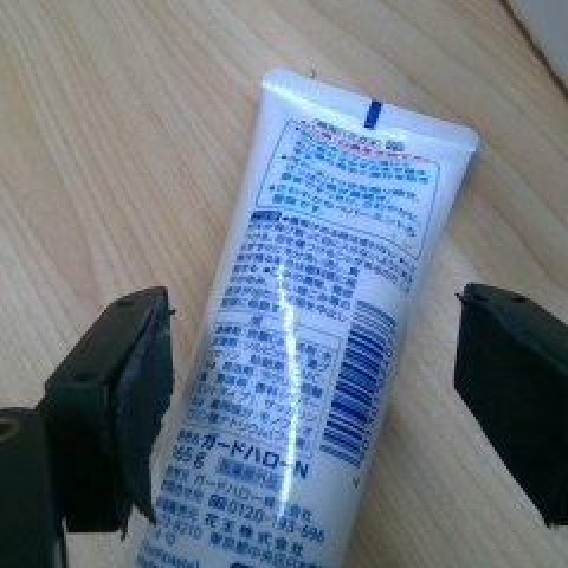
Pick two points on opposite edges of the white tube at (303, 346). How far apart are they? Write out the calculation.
True size: about 4.2 cm
Opposite edges: (203, 318), (392, 372)
Apparent size = sqrt((392 - 203)^2 + (372 - 318)^2) = 197 px
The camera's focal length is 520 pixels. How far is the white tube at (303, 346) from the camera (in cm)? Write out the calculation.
Distance = focal length * true size / apparent size = 520 * 4.2 / 197 = 11.1 cm
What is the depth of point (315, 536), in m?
0.091
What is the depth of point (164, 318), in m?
0.093
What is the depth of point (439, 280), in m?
0.139
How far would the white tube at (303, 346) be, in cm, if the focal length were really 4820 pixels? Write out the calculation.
Distance = focal length * true size / apparent size = 4820 * 4.2 / 197 = 102.8 cm
